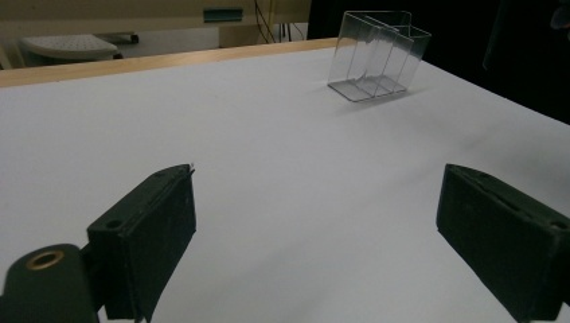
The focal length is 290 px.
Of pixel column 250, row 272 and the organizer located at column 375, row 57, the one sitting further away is the organizer located at column 375, row 57.
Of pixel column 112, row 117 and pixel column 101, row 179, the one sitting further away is pixel column 112, row 117.
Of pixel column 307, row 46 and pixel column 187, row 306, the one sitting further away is pixel column 307, row 46.
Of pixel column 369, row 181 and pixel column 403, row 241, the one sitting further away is pixel column 369, row 181.
